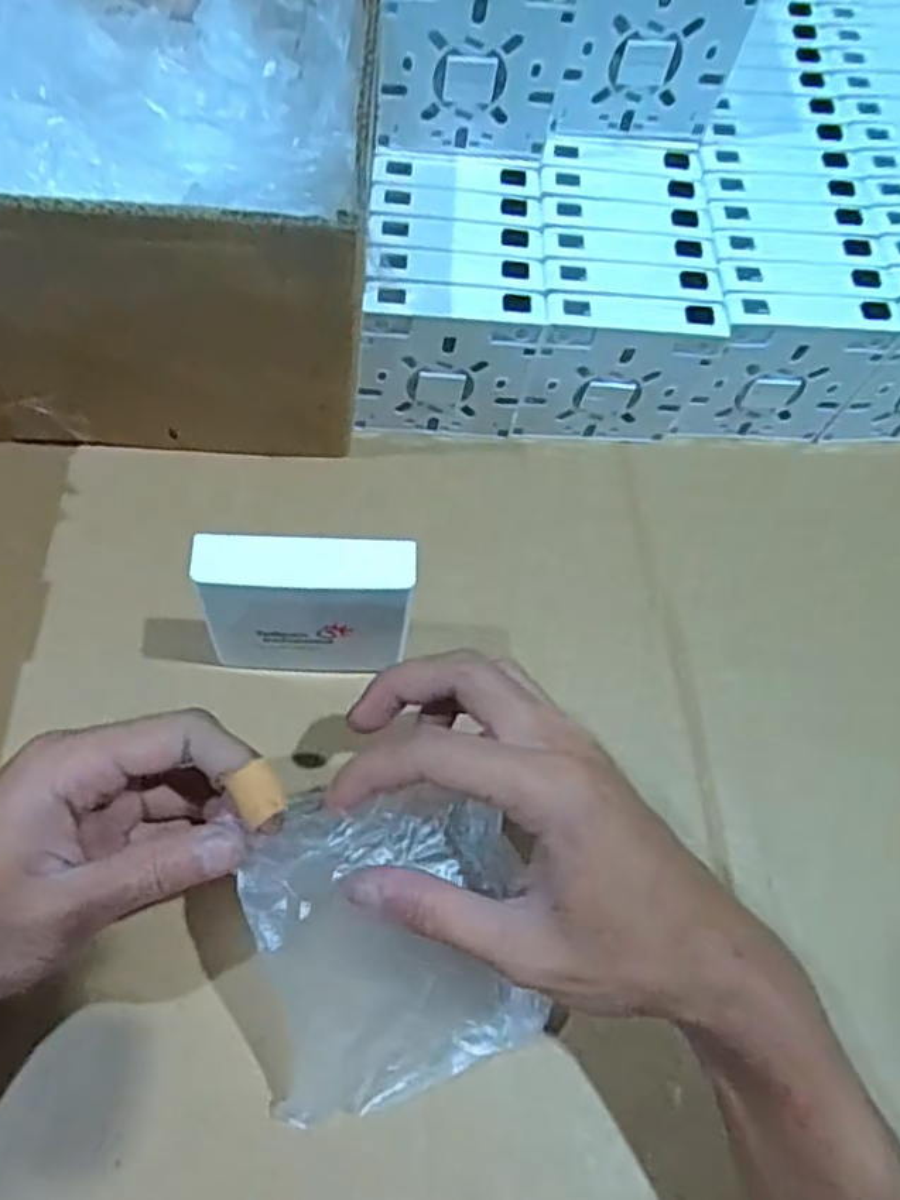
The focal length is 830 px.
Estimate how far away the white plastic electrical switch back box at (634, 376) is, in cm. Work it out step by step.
Edges: (528, 364), (718, 364)
True span ≈ 9.7 cm
Span in the image = 718 - 528 = 190 px
Depth = focal length · true span / span in the image = 830 · 9.7 / 190 = 42.4 cm
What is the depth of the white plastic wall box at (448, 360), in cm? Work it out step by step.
Edges: (360, 343), (539, 343)
True span ≈ 9.1 cm
Span in the image = 539 - 360 = 179 px
Depth = focal length · true span / span in the image = 830 · 9.1 / 179 = 42.2 cm
